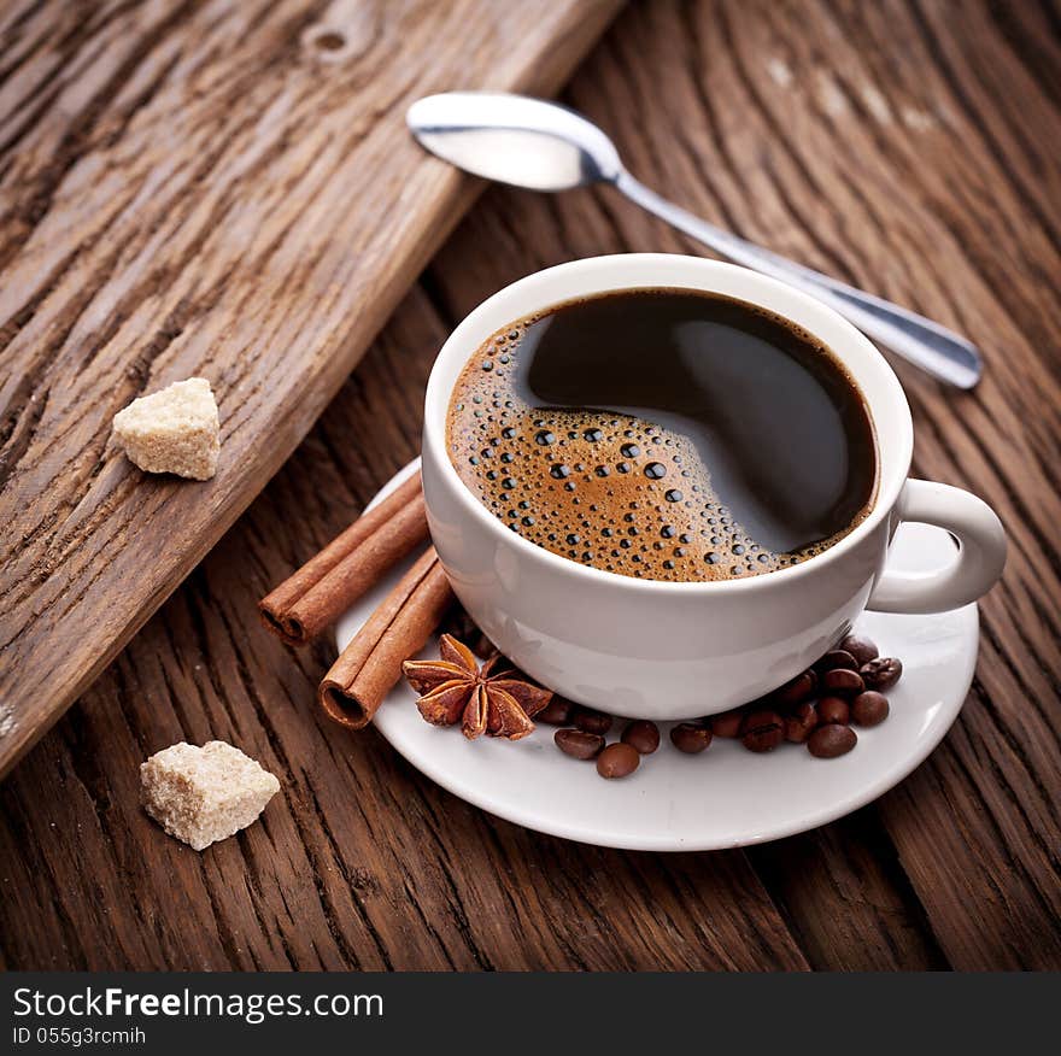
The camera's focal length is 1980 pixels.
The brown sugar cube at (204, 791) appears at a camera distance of 413 millimetres.
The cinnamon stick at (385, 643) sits 427 millimetres from the camera.
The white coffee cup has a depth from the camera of 385 millimetres.
